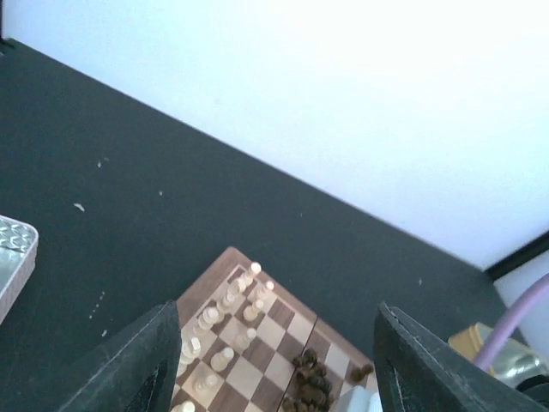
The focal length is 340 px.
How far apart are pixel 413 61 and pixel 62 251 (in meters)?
0.578

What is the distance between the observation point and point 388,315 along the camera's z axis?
3.32 inches

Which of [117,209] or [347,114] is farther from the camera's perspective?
[347,114]

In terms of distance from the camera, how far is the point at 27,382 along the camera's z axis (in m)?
0.260

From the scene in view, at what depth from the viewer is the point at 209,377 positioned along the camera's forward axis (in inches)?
12.04

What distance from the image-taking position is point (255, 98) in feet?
1.998

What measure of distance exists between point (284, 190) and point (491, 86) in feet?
1.342

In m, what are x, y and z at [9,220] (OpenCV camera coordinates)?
(-0.227, 0.010, 0.284)

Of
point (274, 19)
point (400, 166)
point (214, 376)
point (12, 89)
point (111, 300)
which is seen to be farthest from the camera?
point (400, 166)

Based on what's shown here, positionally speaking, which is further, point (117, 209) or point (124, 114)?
point (124, 114)

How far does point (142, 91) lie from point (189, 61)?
0.106 meters

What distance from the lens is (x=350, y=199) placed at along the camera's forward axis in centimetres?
76.7

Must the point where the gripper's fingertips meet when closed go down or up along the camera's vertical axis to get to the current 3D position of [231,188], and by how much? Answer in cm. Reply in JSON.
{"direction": "up", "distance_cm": 6.5}

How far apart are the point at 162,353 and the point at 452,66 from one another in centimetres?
64.4

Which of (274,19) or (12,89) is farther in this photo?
(274,19)

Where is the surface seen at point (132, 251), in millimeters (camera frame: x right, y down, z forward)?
(-163, 49, 383)

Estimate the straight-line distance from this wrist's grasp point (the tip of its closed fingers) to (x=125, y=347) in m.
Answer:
0.043

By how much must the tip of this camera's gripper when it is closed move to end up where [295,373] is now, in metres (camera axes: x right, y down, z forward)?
(0.020, 0.144, 0.262)

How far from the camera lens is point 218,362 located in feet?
1.026

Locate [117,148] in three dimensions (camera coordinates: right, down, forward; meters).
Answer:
(-0.226, -0.085, 0.478)

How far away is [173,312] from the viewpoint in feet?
0.298

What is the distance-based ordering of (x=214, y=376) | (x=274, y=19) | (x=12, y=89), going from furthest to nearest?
1. (x=274, y=19)
2. (x=12, y=89)
3. (x=214, y=376)

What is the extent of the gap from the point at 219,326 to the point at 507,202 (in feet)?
2.416

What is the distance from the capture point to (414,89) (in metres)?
0.593

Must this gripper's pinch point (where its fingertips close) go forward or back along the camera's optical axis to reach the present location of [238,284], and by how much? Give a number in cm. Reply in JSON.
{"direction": "forward", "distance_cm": 25.7}

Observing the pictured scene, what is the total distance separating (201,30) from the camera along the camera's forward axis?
53.3cm

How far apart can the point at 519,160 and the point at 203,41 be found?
2.166ft
